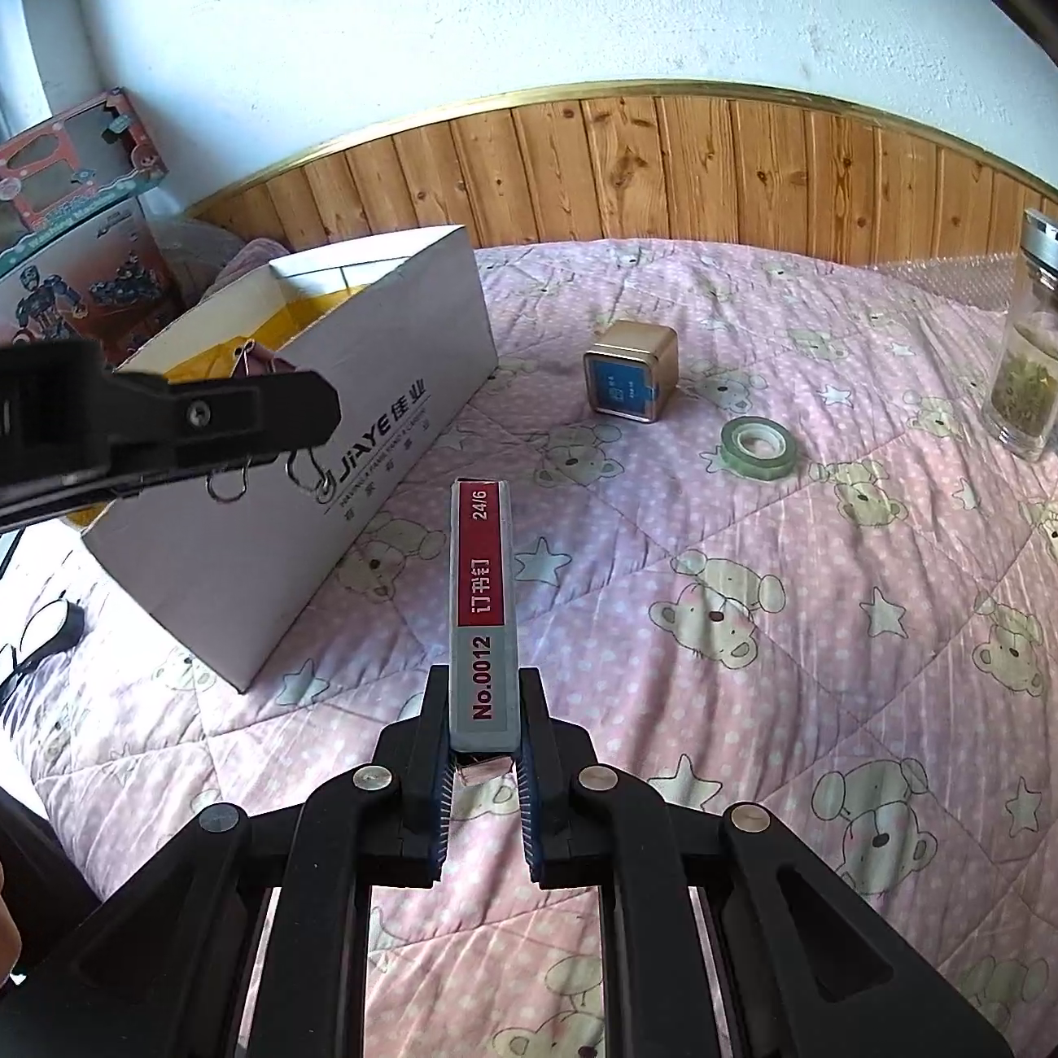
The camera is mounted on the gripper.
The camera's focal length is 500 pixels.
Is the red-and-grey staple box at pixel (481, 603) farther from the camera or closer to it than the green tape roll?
Closer.
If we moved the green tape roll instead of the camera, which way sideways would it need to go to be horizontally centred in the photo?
Left.
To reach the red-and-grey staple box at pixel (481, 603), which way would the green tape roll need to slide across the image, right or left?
Left.
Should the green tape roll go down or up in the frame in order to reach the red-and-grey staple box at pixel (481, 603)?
Down.
